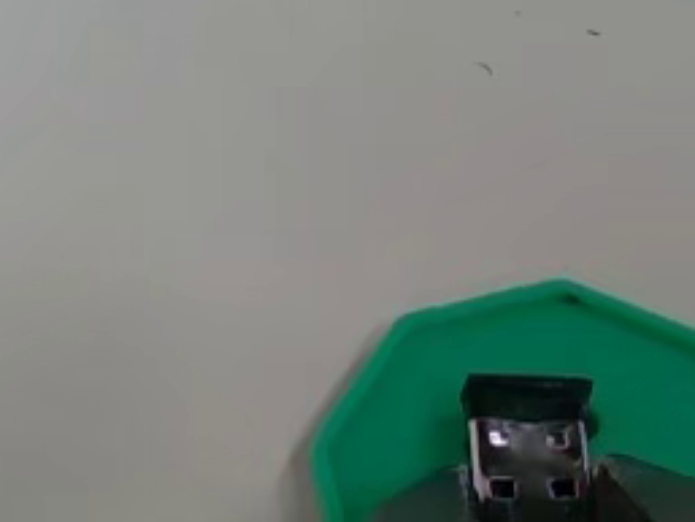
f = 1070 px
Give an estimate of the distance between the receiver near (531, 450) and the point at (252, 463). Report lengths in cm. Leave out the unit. 3.2
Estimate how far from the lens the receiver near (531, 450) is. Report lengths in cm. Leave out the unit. 10.4
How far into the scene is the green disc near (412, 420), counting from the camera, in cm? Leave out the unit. 11.3
